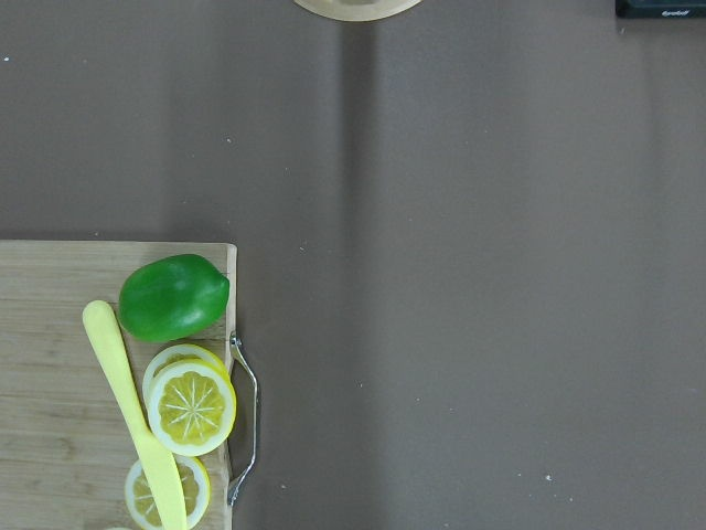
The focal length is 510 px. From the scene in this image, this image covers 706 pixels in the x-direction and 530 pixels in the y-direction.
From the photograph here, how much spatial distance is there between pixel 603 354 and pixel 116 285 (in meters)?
0.33

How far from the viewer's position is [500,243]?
0.34 m

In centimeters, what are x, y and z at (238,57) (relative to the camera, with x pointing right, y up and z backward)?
(-8.1, 14.4, -35.7)

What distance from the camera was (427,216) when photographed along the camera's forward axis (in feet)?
1.12

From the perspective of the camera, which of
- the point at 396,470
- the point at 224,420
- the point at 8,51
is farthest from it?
the point at 8,51

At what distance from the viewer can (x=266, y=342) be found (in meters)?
0.35

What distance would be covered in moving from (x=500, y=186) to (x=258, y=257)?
0.17 m

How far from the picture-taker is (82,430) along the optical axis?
348 millimetres

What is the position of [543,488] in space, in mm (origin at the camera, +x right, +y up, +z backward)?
(124, -147, -333)

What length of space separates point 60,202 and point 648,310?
0.41 metres

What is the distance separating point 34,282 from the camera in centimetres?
35.3

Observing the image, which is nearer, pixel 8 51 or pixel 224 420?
pixel 224 420

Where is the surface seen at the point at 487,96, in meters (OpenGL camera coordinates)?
(0.088, 0.111, -0.340)

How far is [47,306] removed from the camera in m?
0.35

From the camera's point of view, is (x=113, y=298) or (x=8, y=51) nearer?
(x=113, y=298)

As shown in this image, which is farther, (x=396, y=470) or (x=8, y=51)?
(x=8, y=51)

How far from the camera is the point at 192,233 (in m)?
0.36

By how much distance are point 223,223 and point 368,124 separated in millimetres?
122

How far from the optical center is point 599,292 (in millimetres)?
331

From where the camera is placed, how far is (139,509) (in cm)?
33.8

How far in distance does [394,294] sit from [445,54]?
165mm

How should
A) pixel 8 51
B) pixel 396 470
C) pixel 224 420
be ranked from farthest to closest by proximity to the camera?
pixel 8 51
pixel 396 470
pixel 224 420

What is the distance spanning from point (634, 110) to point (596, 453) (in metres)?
0.22
